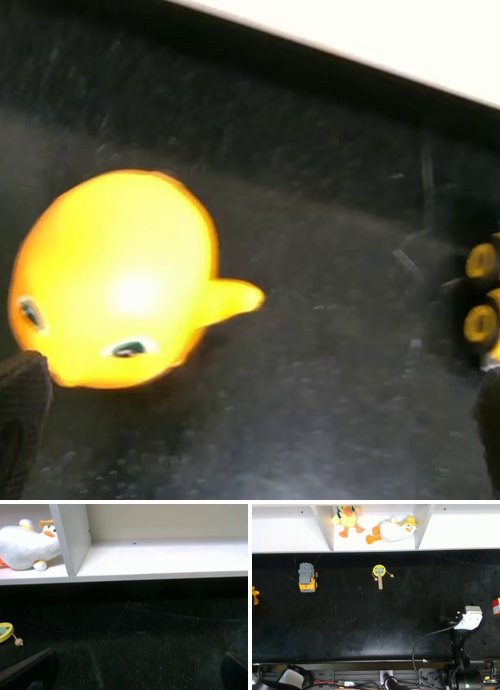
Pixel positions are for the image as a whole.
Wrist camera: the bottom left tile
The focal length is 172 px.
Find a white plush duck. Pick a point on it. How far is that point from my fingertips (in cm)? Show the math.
Where the fingertips would meet: at (140, 652), depth ~ 9.9 cm
White plush duck: at (26, 548), depth ~ 28.5 cm
Ahead = object depth - fingertip depth = 28.5 - 9.9 = 18.6 cm
Right of the fingertips ~ -19.1 cm
Down from the fingertips ~ -11.7 cm
Straight-line distance = sqrt(ahead**2 + right**2 + down**2) = sqrt(18.6**2 + (-19.1)**2 + (-11.7)**2) = 29.1 cm
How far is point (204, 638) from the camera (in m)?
0.30
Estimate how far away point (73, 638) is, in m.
0.30
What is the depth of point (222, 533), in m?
0.45
